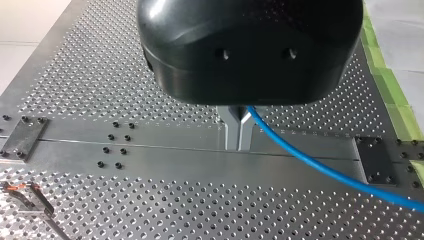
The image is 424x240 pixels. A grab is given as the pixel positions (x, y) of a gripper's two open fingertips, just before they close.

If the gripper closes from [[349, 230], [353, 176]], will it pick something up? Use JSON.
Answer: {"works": true}

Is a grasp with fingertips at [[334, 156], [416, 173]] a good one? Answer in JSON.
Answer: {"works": false, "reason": "misses"}

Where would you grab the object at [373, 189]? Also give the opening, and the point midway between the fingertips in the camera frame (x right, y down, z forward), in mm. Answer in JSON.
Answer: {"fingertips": [[339, 175], [374, 229]], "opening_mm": 53, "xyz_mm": [120, 61, 261]}

